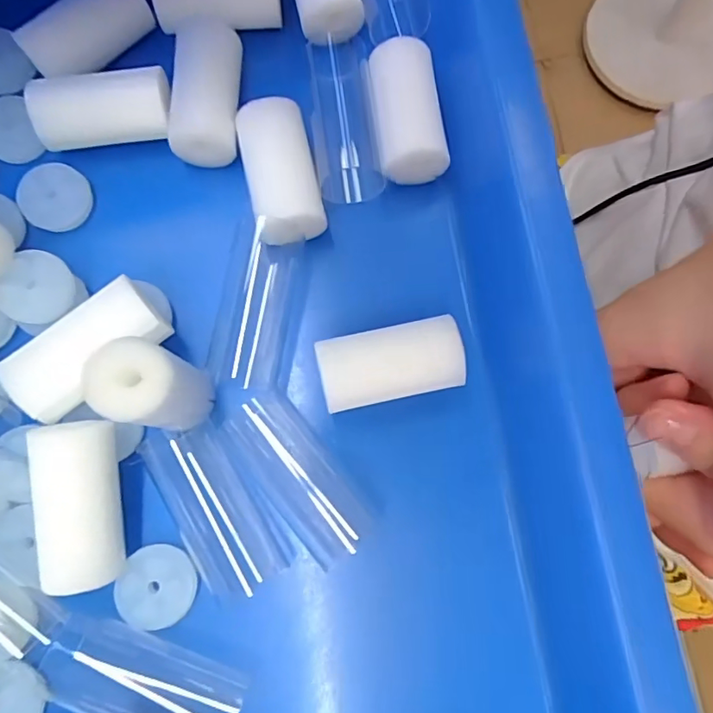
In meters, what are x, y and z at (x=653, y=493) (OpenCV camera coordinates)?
(0.096, 0.044, 0.172)

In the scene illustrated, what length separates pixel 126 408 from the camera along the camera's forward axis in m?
0.119

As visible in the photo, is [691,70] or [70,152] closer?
[70,152]

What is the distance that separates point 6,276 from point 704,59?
137.2cm

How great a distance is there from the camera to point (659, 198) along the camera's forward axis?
1.226 ft

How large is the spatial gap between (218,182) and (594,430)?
143mm

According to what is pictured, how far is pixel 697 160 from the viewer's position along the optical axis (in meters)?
0.364

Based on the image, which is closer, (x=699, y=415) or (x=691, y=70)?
(x=699, y=415)

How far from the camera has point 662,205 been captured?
369 mm

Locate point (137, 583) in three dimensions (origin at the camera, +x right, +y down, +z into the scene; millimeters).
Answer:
(-59, 61, 142)

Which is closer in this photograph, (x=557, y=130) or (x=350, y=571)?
(x=350, y=571)

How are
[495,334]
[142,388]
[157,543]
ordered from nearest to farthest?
[142,388] < [157,543] < [495,334]

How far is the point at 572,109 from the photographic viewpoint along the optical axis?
114.2 centimetres

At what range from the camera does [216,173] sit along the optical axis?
0.574 ft

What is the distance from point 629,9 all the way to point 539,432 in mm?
1227

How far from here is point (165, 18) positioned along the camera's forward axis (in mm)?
176

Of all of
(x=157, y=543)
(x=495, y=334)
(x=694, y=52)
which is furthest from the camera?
(x=694, y=52)

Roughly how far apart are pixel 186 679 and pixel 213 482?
5.1cm

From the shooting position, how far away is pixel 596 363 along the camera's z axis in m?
0.162

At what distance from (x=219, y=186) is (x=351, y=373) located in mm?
82

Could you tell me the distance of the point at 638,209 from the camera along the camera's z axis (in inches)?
15.14

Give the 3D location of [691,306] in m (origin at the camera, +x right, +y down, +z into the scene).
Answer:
(0.105, -0.016, 0.165)

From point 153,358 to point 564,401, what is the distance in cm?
11.9
